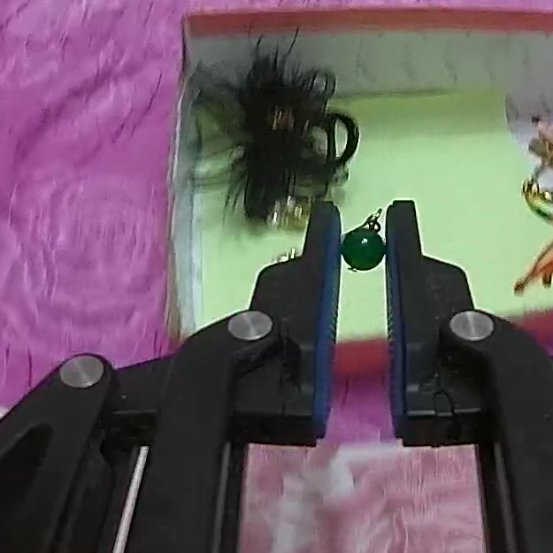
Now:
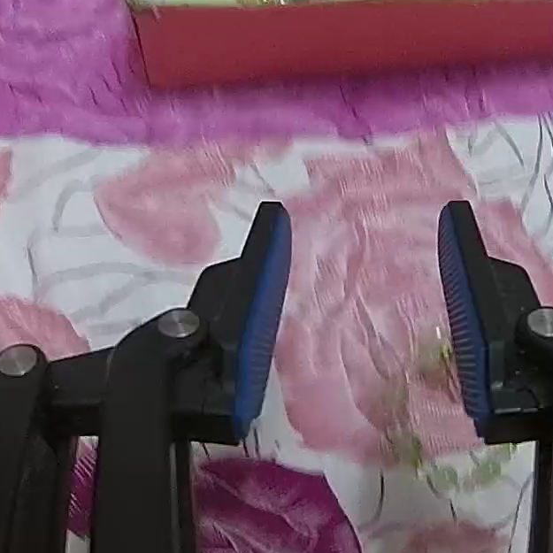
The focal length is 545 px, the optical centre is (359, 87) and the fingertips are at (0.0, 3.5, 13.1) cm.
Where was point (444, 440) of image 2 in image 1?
out of view
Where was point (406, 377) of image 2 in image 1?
out of view
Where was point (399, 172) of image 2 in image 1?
[437, 469]
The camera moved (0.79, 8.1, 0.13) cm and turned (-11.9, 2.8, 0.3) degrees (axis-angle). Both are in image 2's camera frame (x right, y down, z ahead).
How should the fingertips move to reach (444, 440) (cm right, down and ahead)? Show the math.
Same point in image 1: out of view, so can't triangulate
Depth by eye ≈ 13.8 cm
Right of the camera ≈ 2.6 cm
Down from the camera ≈ 10.7 cm
Offset = (right, down, depth) - fingertips = (2.6, 10.7, 13.8) - (0.0, 3.5, 13.1) = (2.6, 7.2, 0.7) cm
Would closing now pinch that exact spot? no
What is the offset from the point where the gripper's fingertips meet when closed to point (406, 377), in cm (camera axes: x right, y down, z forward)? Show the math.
Same point in image 1: out of view, so can't triangulate
Depth by eye ≈ 15.1 cm
Right of the camera ≈ 1.4 cm
Down from the camera ≈ 9.0 cm
Offset = (right, down, depth) - fingertips = (1.4, 9.0, 15.1) - (0.0, 3.5, 13.1) = (1.4, 5.5, 2.0) cm
Would closing now pinch that exact spot? no
